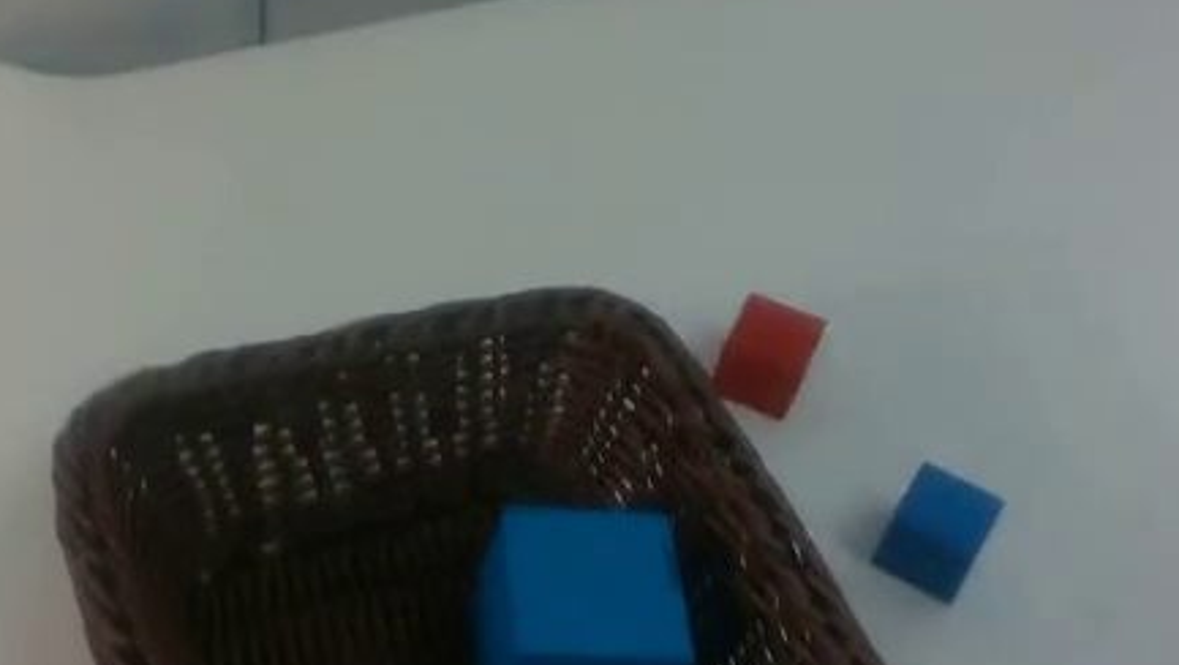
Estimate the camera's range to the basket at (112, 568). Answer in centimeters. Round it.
The basket at (112, 568) sits about 44 cm away.
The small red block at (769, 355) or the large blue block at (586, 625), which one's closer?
The large blue block is in front.
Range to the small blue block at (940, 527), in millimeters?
Looks like 531 mm.
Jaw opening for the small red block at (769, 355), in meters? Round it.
Around 0.03 m, I'd say.
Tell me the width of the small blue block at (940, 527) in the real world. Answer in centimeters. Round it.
roughly 3 cm
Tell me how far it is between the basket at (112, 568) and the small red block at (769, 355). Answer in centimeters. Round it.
~25 cm
